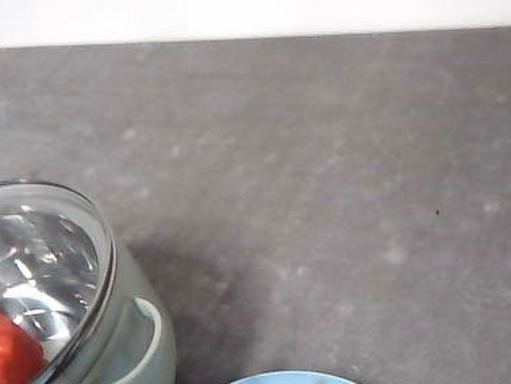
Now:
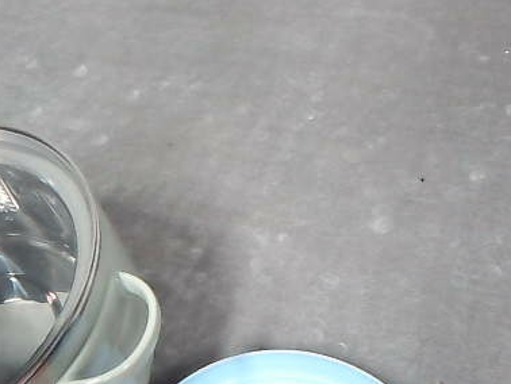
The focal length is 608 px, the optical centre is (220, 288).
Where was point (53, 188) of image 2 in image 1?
[81, 229]
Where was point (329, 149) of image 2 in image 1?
[349, 189]
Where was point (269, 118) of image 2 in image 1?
[294, 164]
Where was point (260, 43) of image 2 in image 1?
[289, 100]
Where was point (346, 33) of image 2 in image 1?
[369, 84]
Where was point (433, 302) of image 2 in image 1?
[444, 326]
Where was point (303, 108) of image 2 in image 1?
[326, 154]
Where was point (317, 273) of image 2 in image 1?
[333, 303]
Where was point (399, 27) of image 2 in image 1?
[419, 76]
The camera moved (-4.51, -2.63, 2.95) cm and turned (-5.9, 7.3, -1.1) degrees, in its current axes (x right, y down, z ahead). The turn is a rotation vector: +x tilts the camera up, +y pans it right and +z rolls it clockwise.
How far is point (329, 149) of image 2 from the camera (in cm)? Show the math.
Same point in image 1: (349, 189)
Lens distortion: small
Corrected for the turn = (349, 189) rotated by (5.9, -7.3, 1.1) degrees = (274, 128)
Parallax in x = 274 − 329 = -55 px
Pixels from centre = 274 − 220 = 54 px
Depth = (focal length × move right − pixels from centre × move ahead) / parallax = (608 × (-4.51) − 54 × 2.95) / (-55) = (-2742.08 − 159.3) / (-55) = -2901.38 / (-55) = 52.8 cm
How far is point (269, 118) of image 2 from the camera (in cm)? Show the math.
Same point in image 1: (294, 164)
Lens distortion: small
Corrected for the turn = (294, 164) rotated by (5.9, -7.3, 1.1) degrees = (220, 99)
Parallax in x = 220 − 269 = -49 px
Pixels from centre = 220 − 220 = 0 px
Depth = (focal length × move right − pixels from centre × move ahead) / parallax = (608 × (-4.51) − 0 × 2.95) / (-49) = (-2742.08 − 0) / (-49) = -2742.08 / (-49) = 56.0 cm
